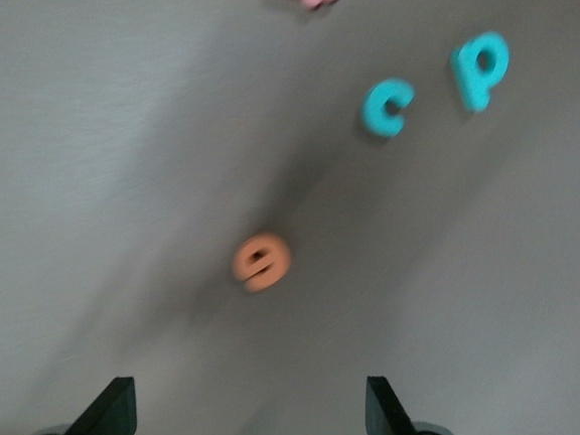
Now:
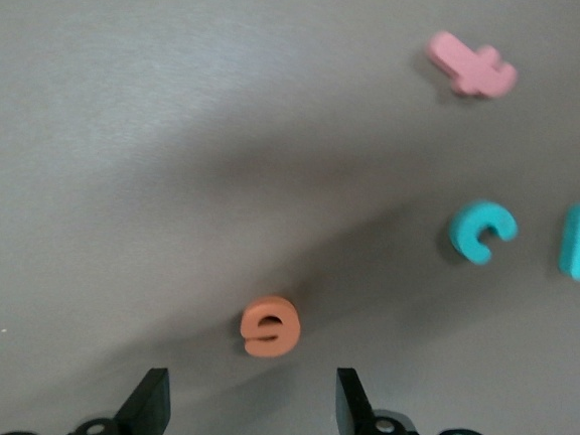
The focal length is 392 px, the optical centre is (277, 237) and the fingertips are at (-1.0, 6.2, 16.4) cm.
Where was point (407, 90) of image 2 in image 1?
[272, 26]
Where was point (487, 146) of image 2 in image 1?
[357, 38]
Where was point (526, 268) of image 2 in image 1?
[438, 119]
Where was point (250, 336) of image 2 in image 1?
[245, 276]
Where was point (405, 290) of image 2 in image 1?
[354, 185]
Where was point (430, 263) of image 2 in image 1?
[361, 154]
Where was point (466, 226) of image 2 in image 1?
[374, 110]
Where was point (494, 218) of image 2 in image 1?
[392, 91]
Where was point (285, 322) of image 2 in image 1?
[273, 250]
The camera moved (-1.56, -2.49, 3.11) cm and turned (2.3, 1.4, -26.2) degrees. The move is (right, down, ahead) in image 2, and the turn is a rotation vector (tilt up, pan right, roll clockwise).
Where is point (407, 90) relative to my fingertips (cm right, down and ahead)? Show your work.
Same point in image 1: (272, 26)
Lens distortion: small
Without the rotation = (272, 26) rotated by (-2.3, -1.4, 26.2) degrees = (351, 63)
Shift in x = 351 - 407 = -56 px
Pixels from centre = 351 - 277 = 74 px
Depth = (focal length * move right - pixels from centre * move ahead) / shift = (392 * (-1.56) - 74 * 3.11) / (-56) = (-611.52 - 230.14) / (-56) = -841.66 / (-56) = 15.0 cm
Right of the camera = (x - centre x) * depth / focal length = (407 - 277) * 15.0 / 392 = 5.0 cm
Down from the camera = (y - centre y) * depth / focal length = (90 - 237) * 15.0 / 392 = -5.6 cm
Offset = (right, down, depth) - fingertips = (5.0, -5.6, 15.0) - (-1.0, 6.2, 16.4) = (6.0, -11.8, -1.4) cm
Would closing now pinch that exact spot? no
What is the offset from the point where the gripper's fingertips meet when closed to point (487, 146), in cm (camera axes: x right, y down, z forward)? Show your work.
Same point in image 1: (357, 38)
Lens distortion: small
Without the rotation = (357, 38) rotated by (-2.3, -1.4, 26.2) degrees = (420, 110)
Shift in x = 420 - 487 = -67 px
Pixels from centre = 420 - 277 = 143 px
Depth = (focal length * move right - pixels from centre * move ahead) / shift = (392 * (-1.56) - 143 * 3.11) / (-67) = (-611.52 - 444.73) / (-67) = -1056.25 / (-67) = 15.8 cm
Right of the camera = (x - centre x) * depth / focal length = (487 - 277) * 15.8 / 392 = 8.5 cm
Down from the camera = (y - centre y) * depth / focal length = (146 - 237) * 15.8 / 392 = -3.7 cm
Offset = (right, down, depth) - fingertips = (8.5, -3.7, 15.8) - (-1.0, 6.2, 16.4) = (9.5, -9.9, -0.6) cm
Would closing now pinch that exact spot? no
